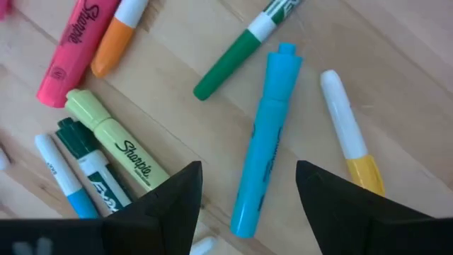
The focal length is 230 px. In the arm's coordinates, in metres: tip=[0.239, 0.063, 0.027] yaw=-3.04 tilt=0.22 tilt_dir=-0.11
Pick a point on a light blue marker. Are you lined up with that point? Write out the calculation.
Light blue marker: at (265, 142)
Going straight down, the gripper lands at: (254, 147)
Error right in the picture ≈ 0.006 m
Error up in the picture ≈ 0.004 m
Picture right, in the arm's axes = (cos(yaw), sin(yaw)) = (cos(-3.04), sin(-3.04)) = (-0.995, -0.101)
Picture up, in the arm's axes = (-sin(yaw), cos(yaw)) = (0.101, -0.995)
Move = error right × picture right + error up × picture up = 0.006 × (-0.995, -0.101) + 0.004 × (0.101, -0.995) = (-0.006, -0.005) m
Goal = tip + move = (0.239, 0.063) + (-0.006, -0.005) = (0.233, 0.058) m
Length of the move = √((-0.006)² + (-0.005)²) = 0.008 m
Lined up (within 0.02 m)? 0.008 < 0.02, so yes
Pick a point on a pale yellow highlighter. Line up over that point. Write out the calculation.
Pale yellow highlighter: at (116, 138)
Going straight down, the gripper lands at: (254, 147)
Error right in the picture ≈ -0.090 m
Error up in the picture ≈ -0.001 m
Picture right, in the arm's axes = (cos(yaw), sin(yaw)) = (cos(-3.04), sin(-3.04)) = (-0.995, -0.101)
Picture up, in the arm's axes = (-sin(yaw), cos(yaw)) = (0.101, -0.995)
Move = error right × picture right + error up × picture up = -0.090 × (-0.995, -0.101) + (-0.001) × (0.101, -0.995) = (0.089, 0.010) m
Goal = tip + move = (0.239, 0.063) + (0.089, 0.010) = (0.328, 0.073) m
Length of the move = √(0.089² + 0.010²) = 0.090 m
Lined up to begin with (within 0.02 m)? 0.090 ≥ 0.02, so no
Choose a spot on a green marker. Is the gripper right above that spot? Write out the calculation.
Green marker: at (241, 57)
Going straight down, the gripper lands at: (254, 147)
Error right in the picture ≈ -0.010 m
Error up in the picture ≈ 0.049 m
Picture right, in the arm's axes = (cos(yaw), sin(yaw)) = (cos(-3.04), sin(-3.04)) = (-0.995, -0.101)
Picture up, in the arm's axes = (-sin(yaw), cos(yaw)) = (0.101, -0.995)
Move = error right × picture right + error up × picture up = -0.010 × (-0.995, -0.101) + 0.049 × (0.101, -0.995) = (0.015, -0.048) m
Goal = tip + move = (0.239, 0.063) + (0.015, -0.048) = (0.254, 0.015) m
Length of the move = √(0.015² + (-0.048)²) = 0.050 m
Lined up (within 0.02 m)? 0.050 ≥ 0.02, so no
